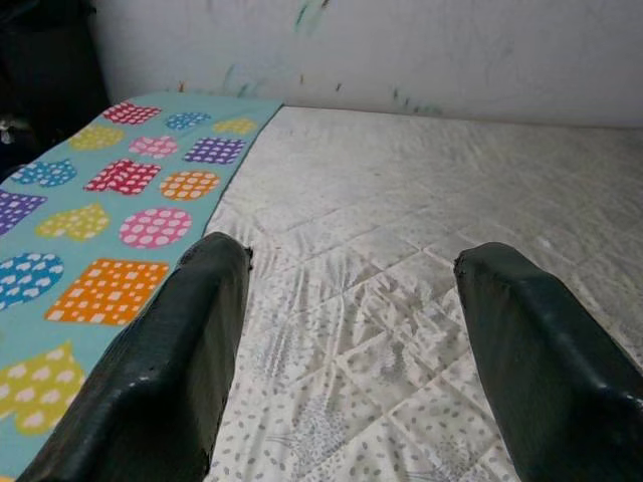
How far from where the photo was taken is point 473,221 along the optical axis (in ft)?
2.726

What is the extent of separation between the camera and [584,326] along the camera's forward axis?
6.4cm

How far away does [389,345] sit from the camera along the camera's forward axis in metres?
0.566

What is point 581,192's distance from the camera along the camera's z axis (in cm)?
95.5

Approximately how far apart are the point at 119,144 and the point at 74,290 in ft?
1.717

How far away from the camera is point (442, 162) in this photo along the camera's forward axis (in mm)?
1052

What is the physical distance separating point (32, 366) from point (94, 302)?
0.116 m

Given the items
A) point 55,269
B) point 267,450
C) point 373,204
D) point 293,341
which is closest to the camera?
point 267,450

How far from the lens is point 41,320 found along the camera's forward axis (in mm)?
583

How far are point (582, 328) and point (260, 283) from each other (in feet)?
2.017

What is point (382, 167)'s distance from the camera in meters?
1.013

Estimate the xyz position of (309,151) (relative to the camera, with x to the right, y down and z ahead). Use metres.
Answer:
(-0.035, -0.224, 1.072)

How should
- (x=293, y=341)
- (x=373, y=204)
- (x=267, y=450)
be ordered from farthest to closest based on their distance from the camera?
(x=373, y=204), (x=293, y=341), (x=267, y=450)

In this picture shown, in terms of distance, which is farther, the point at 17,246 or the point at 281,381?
the point at 17,246

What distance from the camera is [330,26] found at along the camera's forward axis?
1233mm

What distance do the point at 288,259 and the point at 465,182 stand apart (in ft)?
1.645

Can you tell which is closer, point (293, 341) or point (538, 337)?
point (538, 337)

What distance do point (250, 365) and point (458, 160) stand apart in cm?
78.7

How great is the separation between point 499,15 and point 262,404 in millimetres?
1224

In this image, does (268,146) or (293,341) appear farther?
(268,146)

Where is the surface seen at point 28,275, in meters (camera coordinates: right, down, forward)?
(-0.471, 0.061, 0.657)

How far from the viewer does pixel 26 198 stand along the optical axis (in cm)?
83.1

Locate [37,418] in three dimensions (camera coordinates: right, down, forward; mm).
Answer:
(-322, 203, 465)
